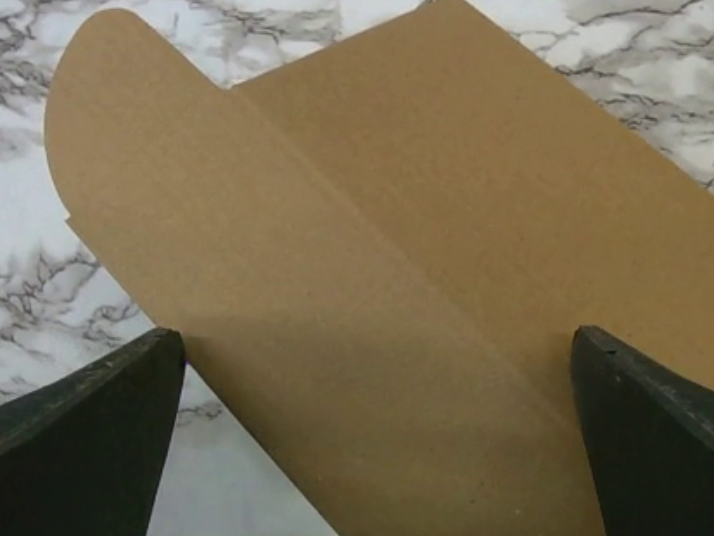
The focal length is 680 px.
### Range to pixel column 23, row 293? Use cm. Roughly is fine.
30 cm

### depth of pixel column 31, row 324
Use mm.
293 mm

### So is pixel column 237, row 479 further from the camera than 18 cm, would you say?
Yes

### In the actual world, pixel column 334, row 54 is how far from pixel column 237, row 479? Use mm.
161 mm

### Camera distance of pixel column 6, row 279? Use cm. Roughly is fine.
30 cm

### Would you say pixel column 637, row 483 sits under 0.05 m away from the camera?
No

